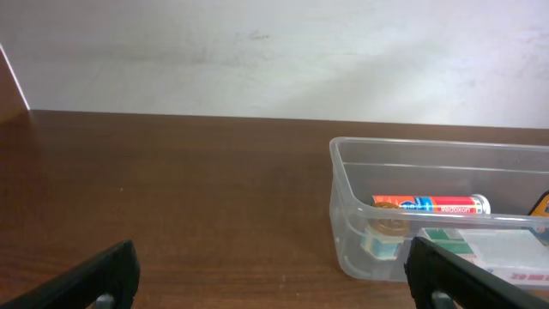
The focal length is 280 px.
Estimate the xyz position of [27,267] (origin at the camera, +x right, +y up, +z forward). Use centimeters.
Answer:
(-25.0, -11.3, 27.8)

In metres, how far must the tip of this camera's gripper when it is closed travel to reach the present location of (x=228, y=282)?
0.201

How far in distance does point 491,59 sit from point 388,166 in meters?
0.414

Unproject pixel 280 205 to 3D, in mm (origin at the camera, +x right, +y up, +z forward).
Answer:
(7, -67, 371)

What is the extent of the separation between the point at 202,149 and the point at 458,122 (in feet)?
1.840

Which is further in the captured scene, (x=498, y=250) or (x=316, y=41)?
(x=316, y=41)

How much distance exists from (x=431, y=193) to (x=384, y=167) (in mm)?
80

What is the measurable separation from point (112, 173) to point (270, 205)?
25.2 centimetres

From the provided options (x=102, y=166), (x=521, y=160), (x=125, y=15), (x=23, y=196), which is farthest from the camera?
(x=125, y=15)

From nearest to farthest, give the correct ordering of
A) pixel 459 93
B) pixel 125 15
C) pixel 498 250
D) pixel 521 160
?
1. pixel 498 250
2. pixel 521 160
3. pixel 125 15
4. pixel 459 93

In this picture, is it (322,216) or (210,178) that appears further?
(210,178)

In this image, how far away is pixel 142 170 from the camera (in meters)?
0.434

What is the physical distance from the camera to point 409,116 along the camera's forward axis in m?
0.619

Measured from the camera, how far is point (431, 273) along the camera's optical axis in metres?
0.081

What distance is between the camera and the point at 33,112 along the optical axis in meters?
0.622

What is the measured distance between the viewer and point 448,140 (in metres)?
0.557

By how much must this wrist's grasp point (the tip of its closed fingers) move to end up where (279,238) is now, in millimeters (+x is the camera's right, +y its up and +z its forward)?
(5, -62, 226)

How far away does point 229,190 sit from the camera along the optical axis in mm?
396

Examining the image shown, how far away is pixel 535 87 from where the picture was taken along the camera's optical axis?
1.905 ft

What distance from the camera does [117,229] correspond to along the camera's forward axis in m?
0.325

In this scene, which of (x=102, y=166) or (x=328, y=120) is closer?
(x=102, y=166)

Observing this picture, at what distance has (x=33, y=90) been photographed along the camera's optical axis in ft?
2.008

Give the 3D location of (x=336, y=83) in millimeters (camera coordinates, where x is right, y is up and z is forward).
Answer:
(129, 151, 588)

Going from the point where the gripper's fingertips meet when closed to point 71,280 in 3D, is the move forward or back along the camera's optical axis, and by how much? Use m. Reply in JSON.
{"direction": "back", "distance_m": 0.029}

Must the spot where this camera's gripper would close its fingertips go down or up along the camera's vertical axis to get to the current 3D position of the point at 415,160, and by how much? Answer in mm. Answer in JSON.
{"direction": "up", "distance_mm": 28}

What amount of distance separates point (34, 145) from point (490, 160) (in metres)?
0.712

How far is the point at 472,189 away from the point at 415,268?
0.343 metres
